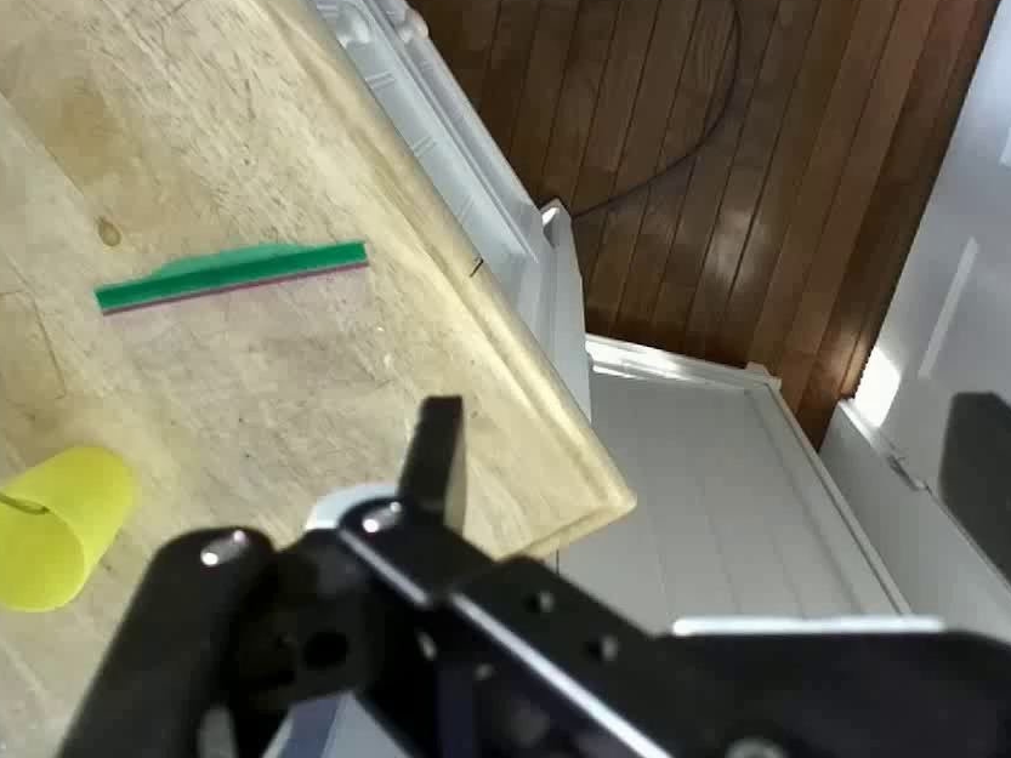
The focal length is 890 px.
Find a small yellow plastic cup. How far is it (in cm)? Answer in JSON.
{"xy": [26, 556], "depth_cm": 53.0}
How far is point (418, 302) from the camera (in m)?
0.532
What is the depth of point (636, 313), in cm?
151.3
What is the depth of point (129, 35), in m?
0.486
